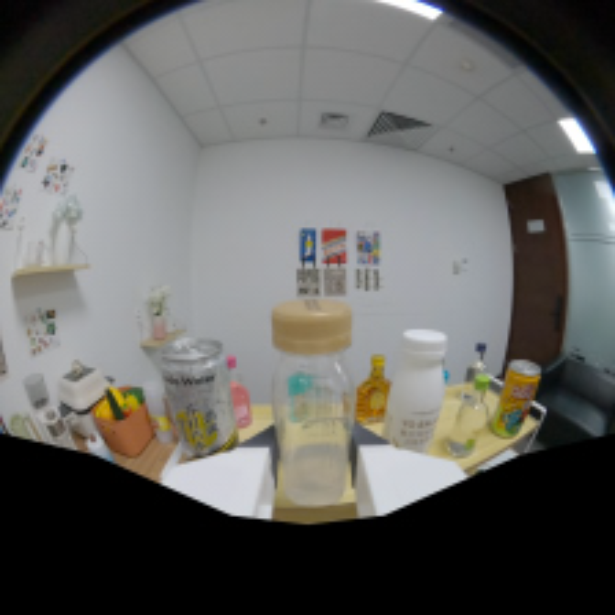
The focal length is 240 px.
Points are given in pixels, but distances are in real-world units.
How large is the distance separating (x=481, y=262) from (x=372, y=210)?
4.570 feet

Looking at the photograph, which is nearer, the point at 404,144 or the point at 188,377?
the point at 188,377

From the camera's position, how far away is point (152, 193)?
1.152 m

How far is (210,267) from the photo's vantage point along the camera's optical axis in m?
1.926

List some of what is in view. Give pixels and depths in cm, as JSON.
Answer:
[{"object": "jar", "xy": [311, 404], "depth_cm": 8.8}]

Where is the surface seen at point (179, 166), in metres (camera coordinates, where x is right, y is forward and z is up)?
(-1.019, 1.452, 1.143)

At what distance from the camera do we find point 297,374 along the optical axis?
0.089 meters

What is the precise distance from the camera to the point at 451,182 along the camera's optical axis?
1950mm

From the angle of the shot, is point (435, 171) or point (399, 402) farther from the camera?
point (435, 171)

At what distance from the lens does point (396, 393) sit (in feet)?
0.601

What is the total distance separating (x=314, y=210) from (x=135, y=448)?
2.004 metres

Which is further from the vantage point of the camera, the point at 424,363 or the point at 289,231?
the point at 289,231

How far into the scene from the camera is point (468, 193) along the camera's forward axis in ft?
6.476

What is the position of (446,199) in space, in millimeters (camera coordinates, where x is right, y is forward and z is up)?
(1422, 1970, 1133)

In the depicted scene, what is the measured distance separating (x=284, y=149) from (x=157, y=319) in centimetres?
177.3

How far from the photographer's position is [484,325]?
217.8 cm

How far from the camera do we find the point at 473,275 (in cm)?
209.0

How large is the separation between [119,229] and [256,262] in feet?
3.908
